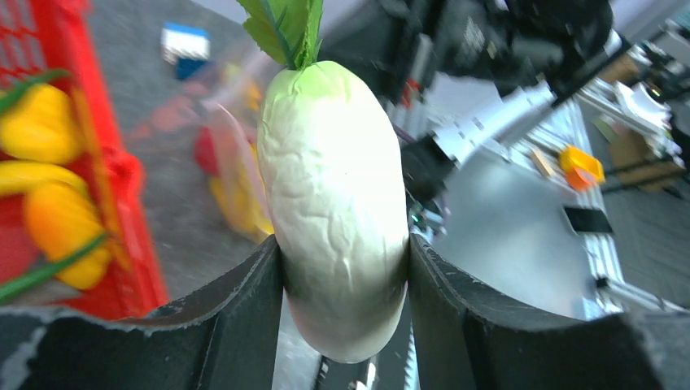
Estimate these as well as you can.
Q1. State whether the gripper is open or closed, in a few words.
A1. Closed around an object.

Q2. So how far is the spot at pixel (286, 175) from the spot at pixel (189, 175)? Use millimeters.
A2. 427

Q3. What is the distance between the camera and the radish at (338, 194)? Use millimeters.
A3. 112

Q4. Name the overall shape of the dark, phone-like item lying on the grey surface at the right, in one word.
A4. Rectangular

Q5. please estimate depth for the spot at pixel (189, 175)
Use millimeters.
A5. 489

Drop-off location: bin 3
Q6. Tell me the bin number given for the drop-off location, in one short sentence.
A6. The drop-off location is bin 3.

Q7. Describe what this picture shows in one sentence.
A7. A black gripper holds a pale toy radish with green leaves above a workspace, with a red basket of colorful toy produce on the left and robot equipment in the blurry background.

